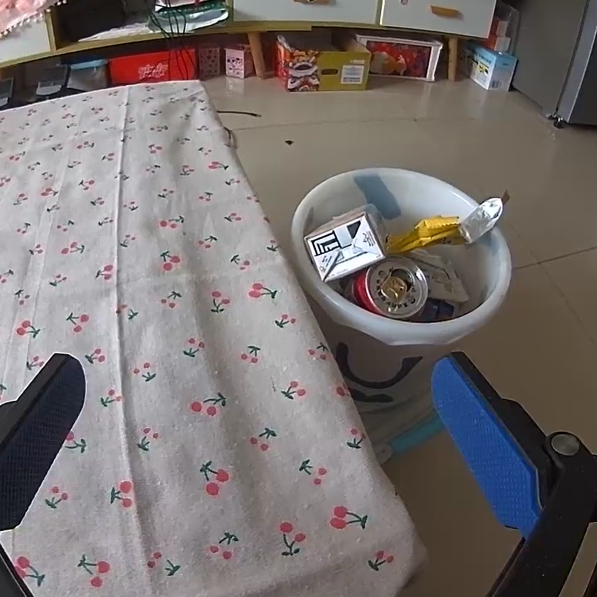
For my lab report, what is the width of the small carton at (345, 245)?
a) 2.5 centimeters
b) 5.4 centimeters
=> b
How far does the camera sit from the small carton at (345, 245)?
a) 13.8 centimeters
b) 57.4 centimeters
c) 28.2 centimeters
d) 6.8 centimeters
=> c
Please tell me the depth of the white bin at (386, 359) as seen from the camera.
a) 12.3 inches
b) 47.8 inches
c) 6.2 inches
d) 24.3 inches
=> a
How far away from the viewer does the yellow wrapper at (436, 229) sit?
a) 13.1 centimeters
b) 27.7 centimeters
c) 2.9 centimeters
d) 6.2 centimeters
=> b
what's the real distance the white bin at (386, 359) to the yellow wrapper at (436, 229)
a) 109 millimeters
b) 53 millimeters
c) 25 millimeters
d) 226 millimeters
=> a
